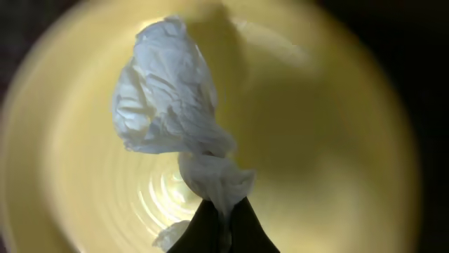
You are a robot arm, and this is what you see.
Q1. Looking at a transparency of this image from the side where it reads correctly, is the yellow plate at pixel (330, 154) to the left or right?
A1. right

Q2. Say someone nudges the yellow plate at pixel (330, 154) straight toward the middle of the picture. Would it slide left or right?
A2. left

